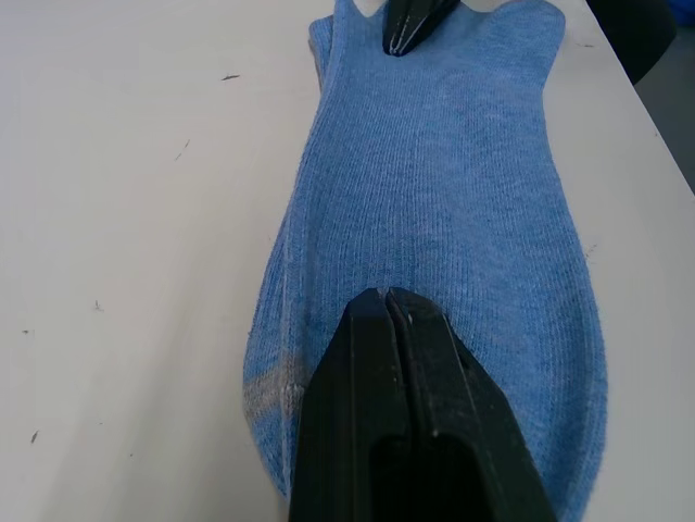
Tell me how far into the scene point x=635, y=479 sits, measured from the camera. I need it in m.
0.077 metres.
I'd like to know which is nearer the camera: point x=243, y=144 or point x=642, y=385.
Point x=642, y=385.
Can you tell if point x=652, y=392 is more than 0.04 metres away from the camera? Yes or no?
Yes.
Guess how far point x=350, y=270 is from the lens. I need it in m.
0.105 metres.
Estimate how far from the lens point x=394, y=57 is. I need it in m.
0.167 metres.
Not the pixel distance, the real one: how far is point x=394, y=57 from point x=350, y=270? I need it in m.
0.105 metres.
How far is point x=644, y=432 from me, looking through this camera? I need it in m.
0.082 metres.
